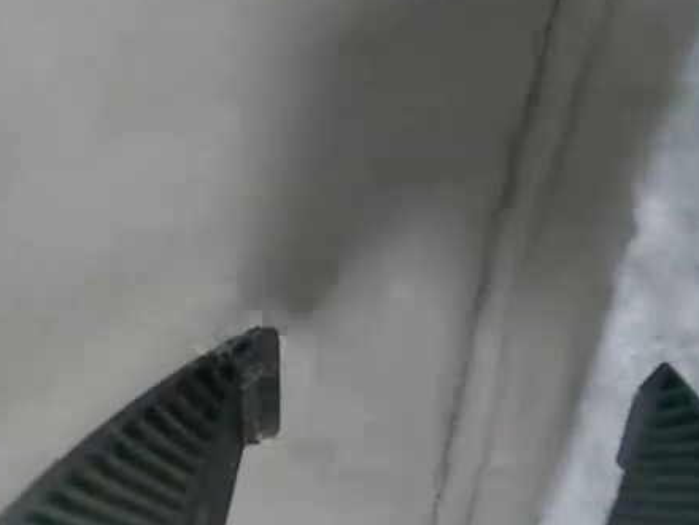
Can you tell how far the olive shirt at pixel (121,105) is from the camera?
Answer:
I'd say 13 cm.
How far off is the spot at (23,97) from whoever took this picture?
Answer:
Roughly 13 cm.
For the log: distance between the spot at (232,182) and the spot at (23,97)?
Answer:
I get 4 cm.
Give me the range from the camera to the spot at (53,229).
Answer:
Roughly 14 cm.
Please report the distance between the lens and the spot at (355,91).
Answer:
That's 13 cm.
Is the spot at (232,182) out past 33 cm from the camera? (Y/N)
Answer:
N.
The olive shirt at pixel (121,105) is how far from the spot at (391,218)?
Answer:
approx 5 cm
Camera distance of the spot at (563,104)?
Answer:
Estimated at 13 cm.
